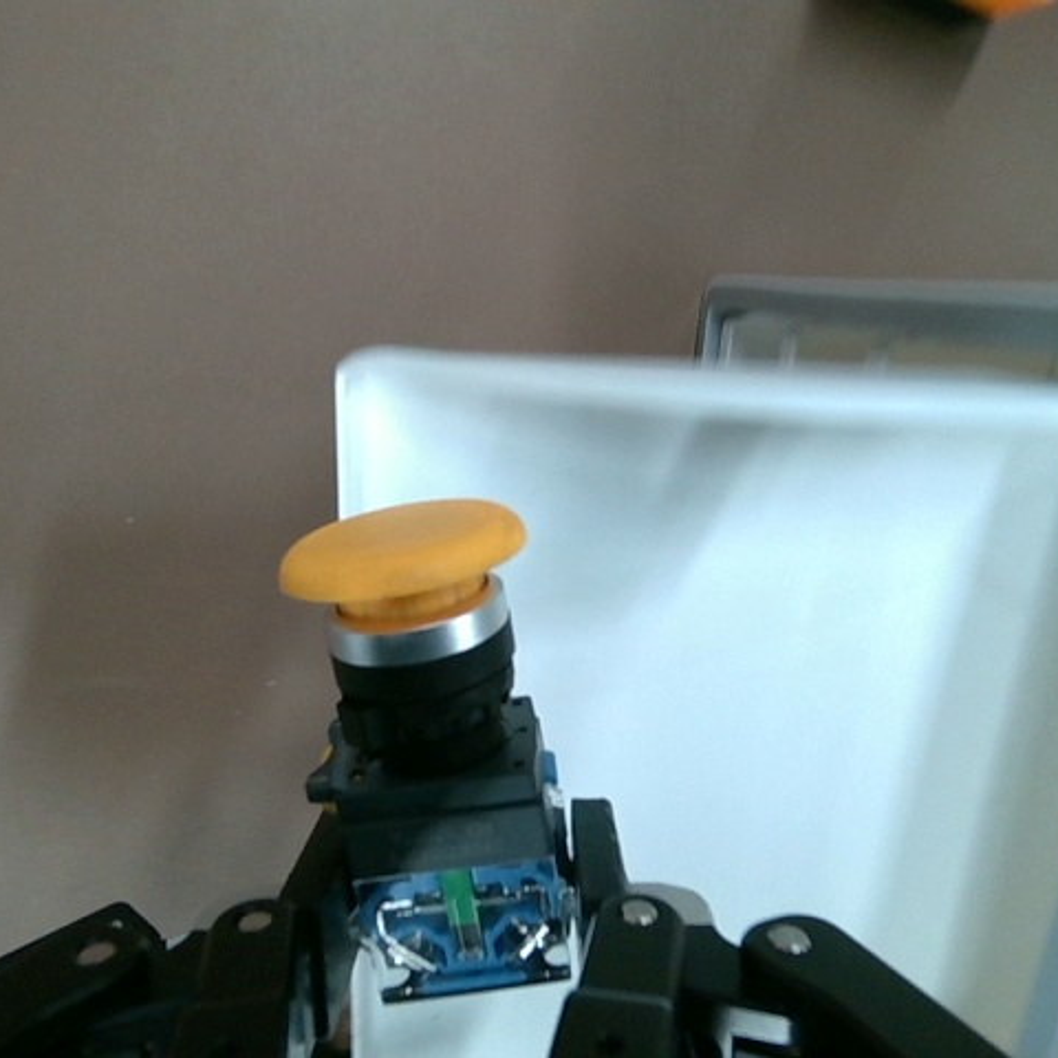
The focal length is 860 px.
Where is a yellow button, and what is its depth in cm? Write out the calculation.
Location: (413, 563)
Opposite edges: (287, 594), (525, 535)
Span in the image = √((525 - 287)² + (594 - 535)²) = 245 px
Physical span ≈ 3.8 cm
Depth = focal length × physical span / span in the image = 860 × 3.8 / 245 = 13.3 cm
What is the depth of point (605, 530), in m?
0.204
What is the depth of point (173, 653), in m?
0.438
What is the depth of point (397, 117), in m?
0.368
